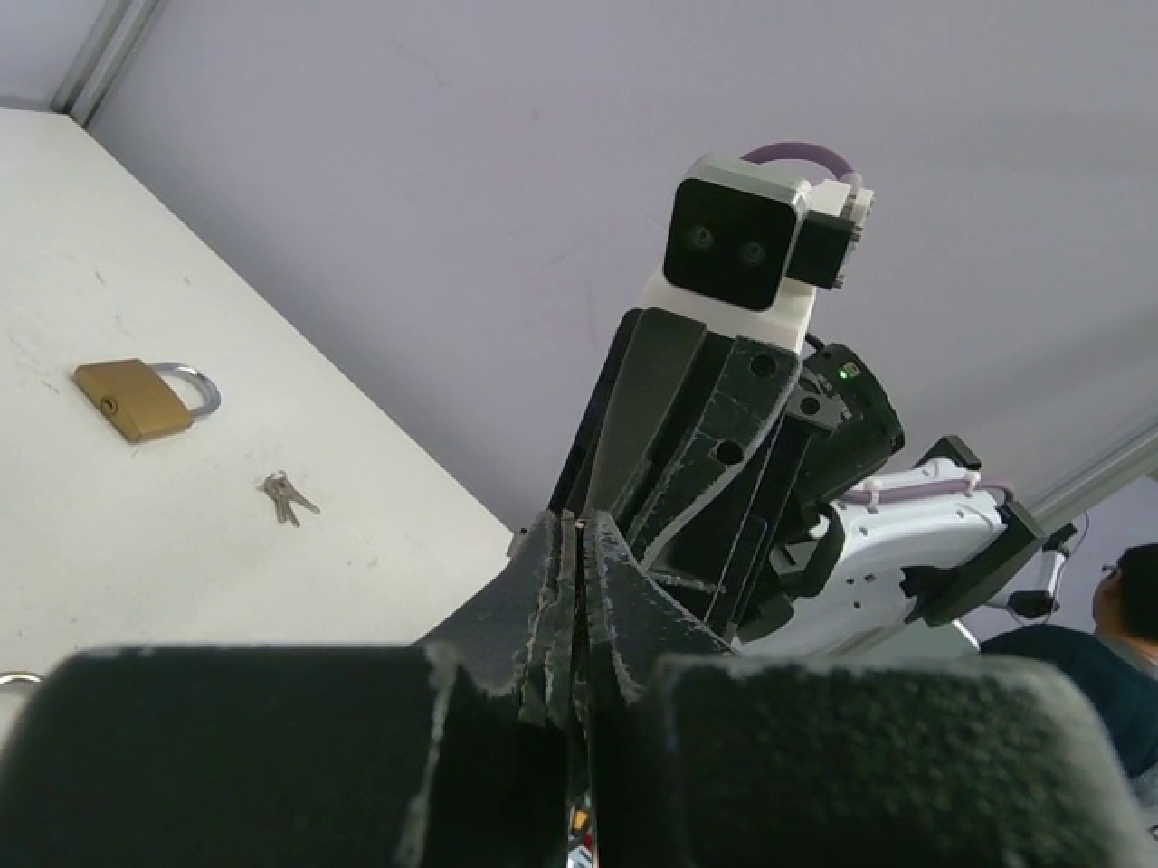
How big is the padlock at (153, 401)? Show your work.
Physical size ~ 9.4 cm
Endpoints: (93, 401), (219, 401)
Size in pixels = 219 - 93 = 126 px
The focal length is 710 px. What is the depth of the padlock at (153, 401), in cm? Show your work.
Depth = focal length * physical size / size in pixels = 710 * 9.4 / 126 = 53.0 cm
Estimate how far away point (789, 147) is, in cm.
66.1
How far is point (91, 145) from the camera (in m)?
0.709
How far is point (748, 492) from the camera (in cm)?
22.2
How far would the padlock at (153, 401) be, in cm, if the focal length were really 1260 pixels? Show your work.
Depth = focal length * physical size / size in pixels = 1260 * 9.4 / 126 = 94.0 cm
